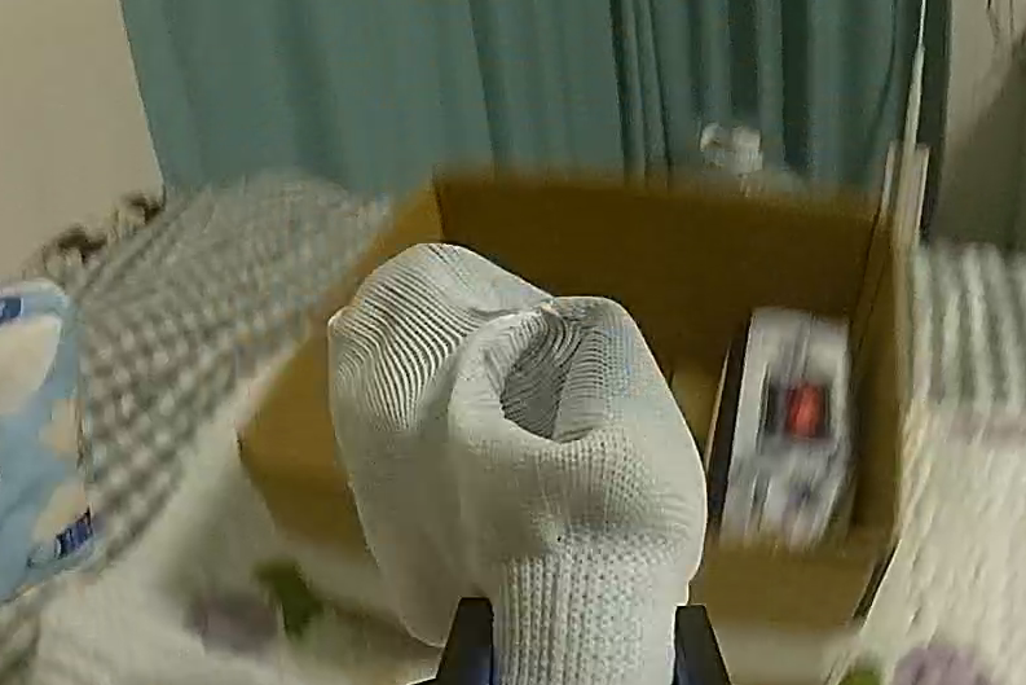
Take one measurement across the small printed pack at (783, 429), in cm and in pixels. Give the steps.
True size ~ 4.8 cm
Endpoints: (721, 423), (854, 436)
Apparent size = sqrt((854 - 721)**2 + (436 - 423)**2) = 134 px
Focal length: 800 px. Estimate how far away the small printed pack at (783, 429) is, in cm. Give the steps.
Depth = focal length * true size / apparent size = 800 * 4.8 / 134 = 28.7 cm
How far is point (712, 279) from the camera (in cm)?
37.8
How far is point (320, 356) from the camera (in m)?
0.30
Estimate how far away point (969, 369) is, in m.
0.41
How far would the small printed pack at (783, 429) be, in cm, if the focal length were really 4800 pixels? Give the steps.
Depth = focal length * true size / apparent size = 4800 * 4.8 / 134 = 171.9 cm
